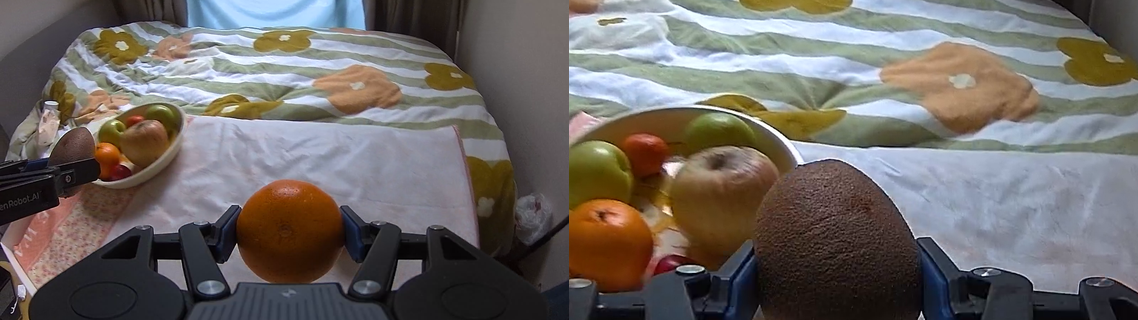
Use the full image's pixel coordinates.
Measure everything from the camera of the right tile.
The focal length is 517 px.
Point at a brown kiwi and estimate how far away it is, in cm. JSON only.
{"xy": [837, 262], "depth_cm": 12.4}
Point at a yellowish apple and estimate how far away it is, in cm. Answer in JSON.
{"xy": [720, 193], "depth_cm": 30.0}
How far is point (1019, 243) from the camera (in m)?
0.372
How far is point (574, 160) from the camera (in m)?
0.327
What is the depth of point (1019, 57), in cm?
104.5
